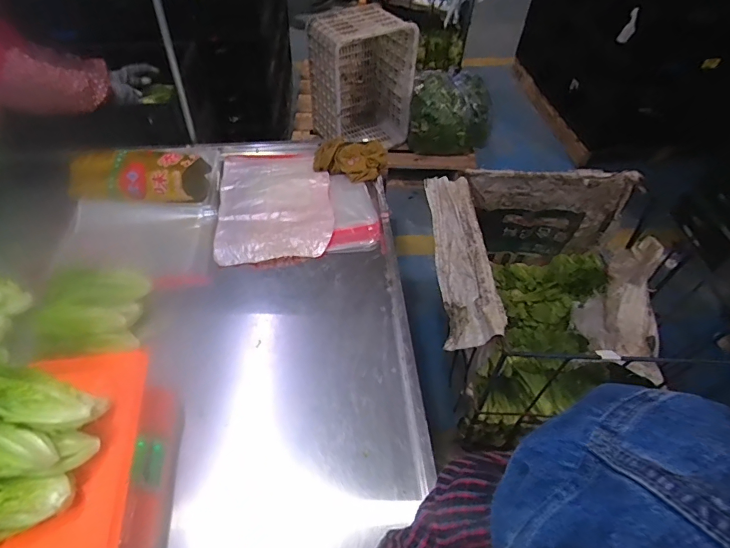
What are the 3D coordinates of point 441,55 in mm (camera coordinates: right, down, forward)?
(369, -1068, 2093)

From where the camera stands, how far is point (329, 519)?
0.642 meters

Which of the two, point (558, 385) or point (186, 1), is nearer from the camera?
point (558, 385)

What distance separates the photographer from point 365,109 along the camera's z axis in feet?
7.300

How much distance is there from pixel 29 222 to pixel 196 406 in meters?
0.809

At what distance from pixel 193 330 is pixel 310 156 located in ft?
1.940

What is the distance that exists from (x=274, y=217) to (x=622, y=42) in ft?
5.540

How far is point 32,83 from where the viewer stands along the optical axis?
0.851 m

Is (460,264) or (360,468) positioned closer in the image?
(360,468)

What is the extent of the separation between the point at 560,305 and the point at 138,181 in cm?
130.6

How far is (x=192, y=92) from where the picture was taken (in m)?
1.307

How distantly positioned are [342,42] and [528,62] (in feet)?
4.173

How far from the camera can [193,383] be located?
0.735 meters

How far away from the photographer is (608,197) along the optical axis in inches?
52.07

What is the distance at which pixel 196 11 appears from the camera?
149.8 centimetres

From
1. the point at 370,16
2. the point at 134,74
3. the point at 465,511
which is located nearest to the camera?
the point at 465,511

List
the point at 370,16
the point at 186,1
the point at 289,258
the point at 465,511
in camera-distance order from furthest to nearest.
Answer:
the point at 370,16, the point at 186,1, the point at 289,258, the point at 465,511

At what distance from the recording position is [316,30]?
172.5 centimetres

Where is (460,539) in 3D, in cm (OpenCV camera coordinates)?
(8.6, 24.2, 39.1)

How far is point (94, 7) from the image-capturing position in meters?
1.476

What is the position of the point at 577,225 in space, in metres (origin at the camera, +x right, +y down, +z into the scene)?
(0.692, -0.160, 1.436)

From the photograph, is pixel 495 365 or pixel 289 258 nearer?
pixel 289 258

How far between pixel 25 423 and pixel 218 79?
1551mm
